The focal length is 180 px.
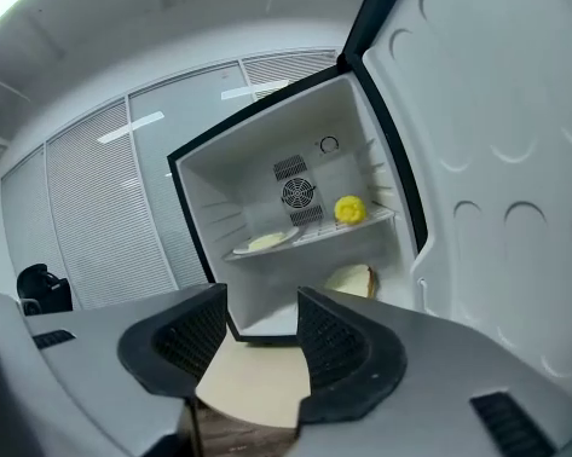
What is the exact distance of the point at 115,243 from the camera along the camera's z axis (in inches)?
44.85

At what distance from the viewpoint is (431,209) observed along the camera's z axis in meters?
0.181

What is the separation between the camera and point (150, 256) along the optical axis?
1219 mm

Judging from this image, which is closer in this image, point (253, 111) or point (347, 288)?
point (253, 111)

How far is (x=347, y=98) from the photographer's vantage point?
0.258 metres

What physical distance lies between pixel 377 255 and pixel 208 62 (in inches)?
76.43

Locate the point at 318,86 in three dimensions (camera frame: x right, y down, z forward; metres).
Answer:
(0.058, -0.217, 0.233)

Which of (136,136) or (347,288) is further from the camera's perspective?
(136,136)

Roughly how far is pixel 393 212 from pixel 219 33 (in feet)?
7.307

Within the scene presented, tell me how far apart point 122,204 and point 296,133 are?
60.01 inches

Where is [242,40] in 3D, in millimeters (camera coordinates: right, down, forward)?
(-374, -1831, 1193)

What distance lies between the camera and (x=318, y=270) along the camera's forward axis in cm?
50.1

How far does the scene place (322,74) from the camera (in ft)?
0.739

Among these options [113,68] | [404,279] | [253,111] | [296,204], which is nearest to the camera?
[253,111]

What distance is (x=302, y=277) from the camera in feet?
1.683

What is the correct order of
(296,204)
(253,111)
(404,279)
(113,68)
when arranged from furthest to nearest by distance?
(113,68) → (296,204) → (404,279) → (253,111)

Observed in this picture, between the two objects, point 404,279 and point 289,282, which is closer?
point 404,279

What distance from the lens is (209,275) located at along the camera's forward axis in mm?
371

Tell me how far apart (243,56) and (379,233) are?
187.3 centimetres

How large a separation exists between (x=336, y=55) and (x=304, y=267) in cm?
223.9

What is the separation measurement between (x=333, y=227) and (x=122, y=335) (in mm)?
351

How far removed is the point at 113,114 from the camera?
0.998 metres

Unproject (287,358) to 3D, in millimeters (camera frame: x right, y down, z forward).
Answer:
(9, 273, 353)
